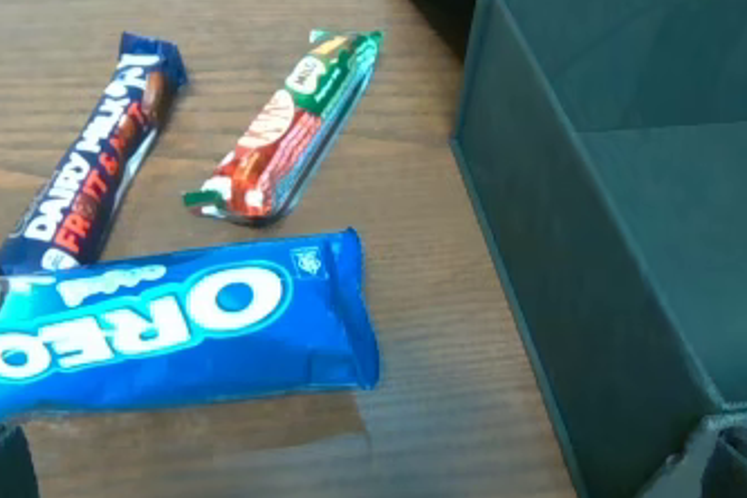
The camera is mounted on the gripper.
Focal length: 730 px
Prompt: Should the end effector go left or right so it's aligned with the Oreo packet at [229, 321]?
Response: left

Prompt: What's the range from the camera to the Oreo packet at [229, 321] in millimetres? Number only.
Response: 221

